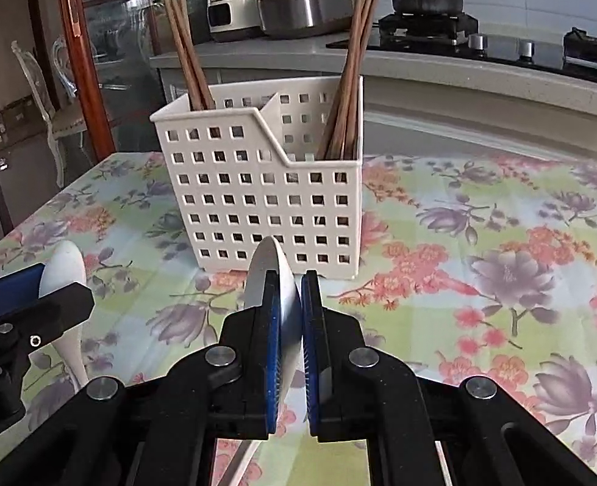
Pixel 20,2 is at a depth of 134.4 inches.
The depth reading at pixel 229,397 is 3.0 inches.
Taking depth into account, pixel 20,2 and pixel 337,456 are 242.8 inches apart.
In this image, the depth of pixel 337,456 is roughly 7.5 inches.
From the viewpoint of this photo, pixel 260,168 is 10.1 inches away.
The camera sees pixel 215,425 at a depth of 2.7 inches.
